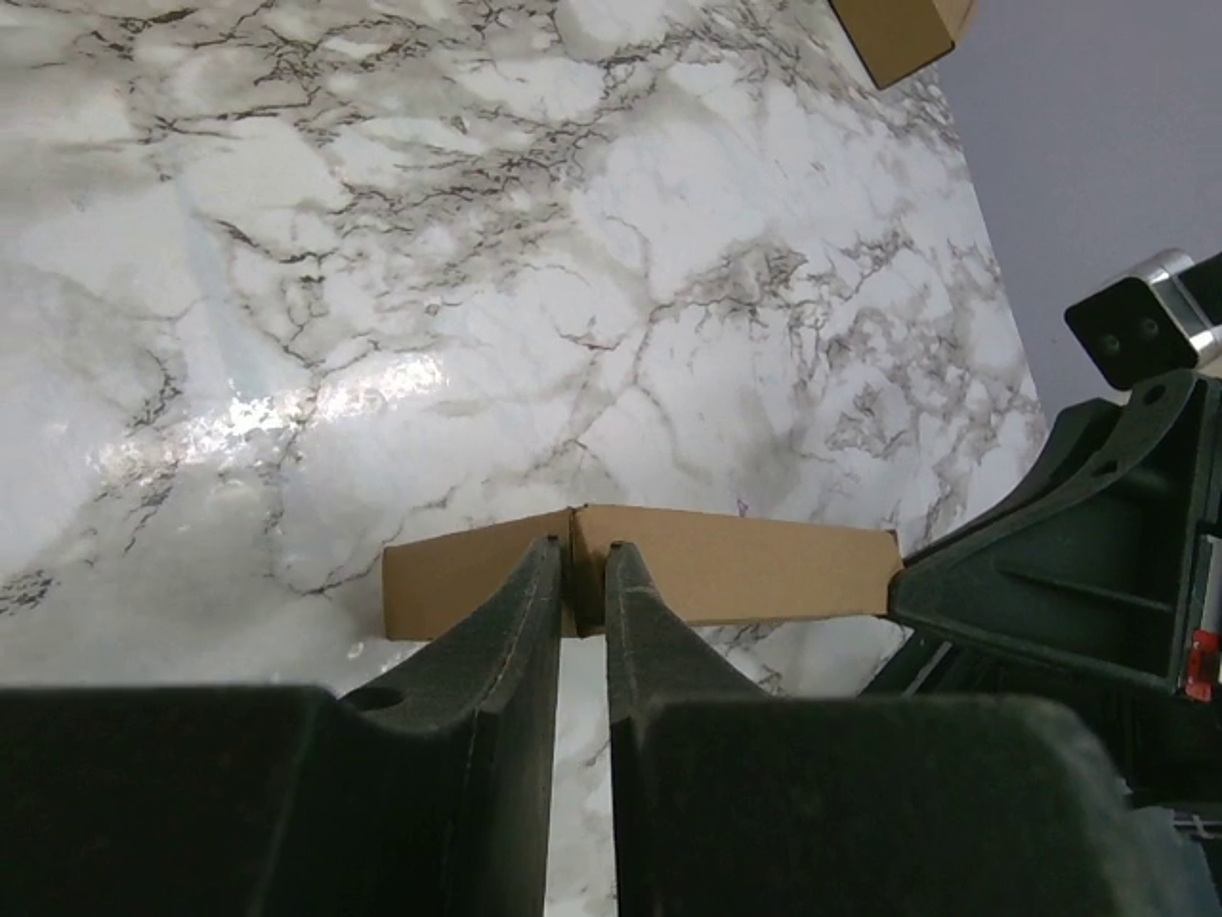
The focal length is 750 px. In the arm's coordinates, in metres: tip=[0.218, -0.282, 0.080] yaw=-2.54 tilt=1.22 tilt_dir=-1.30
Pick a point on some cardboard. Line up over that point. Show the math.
Cardboard: pixel (722, 568)
Going straight down, the gripper lands at: (583, 561)
Gap right in the image ≈ 0.040 m
Gap up in the image ≈ 0.000 m
Image right, in the arm's axes = (cos(yaw), sin(yaw)) = (cos(-2.54), sin(-2.54)) = (-0.824, -0.566)
Image up, in the arm's axes = (-sin(yaw), cos(yaw)) = (0.566, -0.824)
Move = gap right * image right + gap up * image up = 0.040 * (-0.824, -0.566) + 0.000 * (0.566, -0.824) = (-0.033, -0.023) m
New position = tip + move = (0.218, -0.282) + (-0.033, -0.023) = (0.185, -0.305) m
Distance to move = sqrt((-0.033)^2 + (-0.023)^2) = 0.040 m
Already lined up (within 0.02 m)? 0.040 >= 0.02, so no
